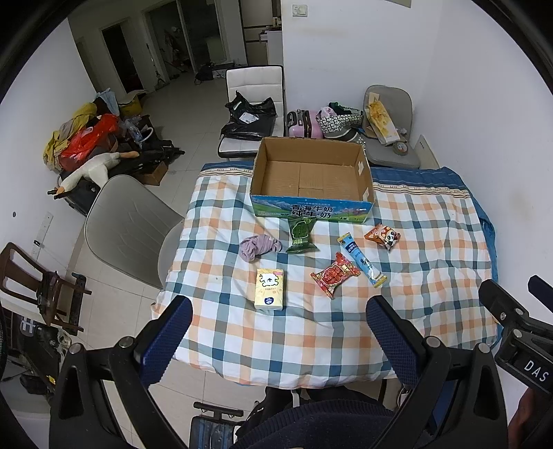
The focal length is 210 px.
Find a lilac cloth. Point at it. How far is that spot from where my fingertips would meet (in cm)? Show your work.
Where the fingertips would meet: pixel (277, 289), depth ≈ 13.1 cm
Lilac cloth: pixel (256, 245), depth ≈ 54.1 cm
Forward = object depth − fingertip depth = 54.1 − 13.1 = 41.0 cm
Right of the fingertips ≈ -5.5 cm
Down from the fingertips ≈ -0.6 cm
Total distance = √(forward² + right² + down²) = √(41.0² + (-5.5)² + (-0.6)²) = 41.4 cm
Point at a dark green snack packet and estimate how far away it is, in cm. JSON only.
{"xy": [300, 226], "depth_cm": 57.7}
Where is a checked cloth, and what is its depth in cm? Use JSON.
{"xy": [317, 343], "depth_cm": 44.8}
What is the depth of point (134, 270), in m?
0.74
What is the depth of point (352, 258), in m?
0.56
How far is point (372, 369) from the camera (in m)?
0.41
